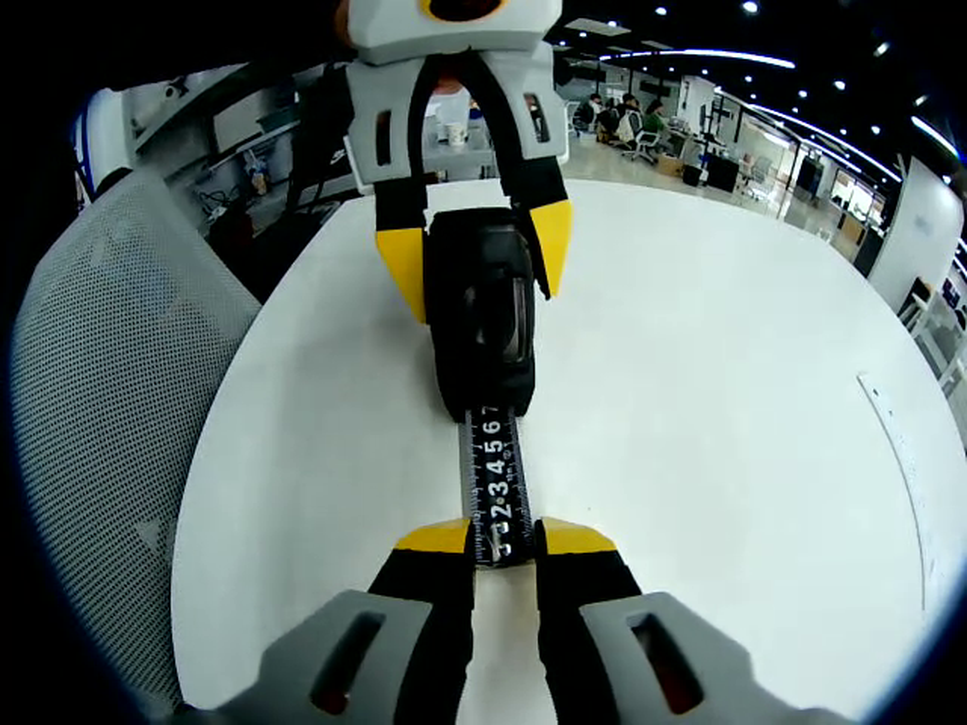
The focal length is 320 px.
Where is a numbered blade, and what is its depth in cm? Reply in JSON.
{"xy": [502, 524], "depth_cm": 11.5}
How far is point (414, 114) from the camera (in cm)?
10.3
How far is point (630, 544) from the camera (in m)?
0.12
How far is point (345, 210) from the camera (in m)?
0.39
